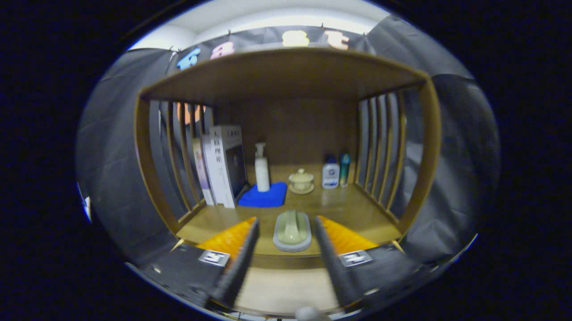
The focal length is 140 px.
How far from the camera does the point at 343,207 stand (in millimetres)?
377

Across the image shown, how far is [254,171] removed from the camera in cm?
53.5

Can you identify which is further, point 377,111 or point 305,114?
point 305,114

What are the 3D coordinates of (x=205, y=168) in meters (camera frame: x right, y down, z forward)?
(-0.242, 0.020, 0.362)

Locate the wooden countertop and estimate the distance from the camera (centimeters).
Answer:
(353,214), 33.6 centimeters

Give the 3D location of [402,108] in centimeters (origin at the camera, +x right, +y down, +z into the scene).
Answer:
(24.3, -13.4, 21.5)

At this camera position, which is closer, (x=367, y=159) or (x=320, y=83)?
(x=320, y=83)

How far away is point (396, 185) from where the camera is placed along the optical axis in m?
0.269

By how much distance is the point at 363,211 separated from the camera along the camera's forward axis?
0.342 meters

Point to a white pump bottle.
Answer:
(262, 167)

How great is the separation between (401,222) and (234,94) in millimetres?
566

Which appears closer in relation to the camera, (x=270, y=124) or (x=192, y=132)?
(x=192, y=132)

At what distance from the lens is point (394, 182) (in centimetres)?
27.1

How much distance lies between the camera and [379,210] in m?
0.327

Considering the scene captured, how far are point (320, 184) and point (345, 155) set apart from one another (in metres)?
0.157

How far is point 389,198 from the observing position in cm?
29.0

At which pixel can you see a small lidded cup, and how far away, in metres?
(301,180), 0.457 metres

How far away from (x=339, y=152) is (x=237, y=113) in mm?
408

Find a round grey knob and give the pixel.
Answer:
[308,314]

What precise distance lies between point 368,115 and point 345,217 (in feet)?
1.145

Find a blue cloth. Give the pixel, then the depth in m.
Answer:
(264,196), 0.433 m

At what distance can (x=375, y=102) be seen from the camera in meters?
0.342
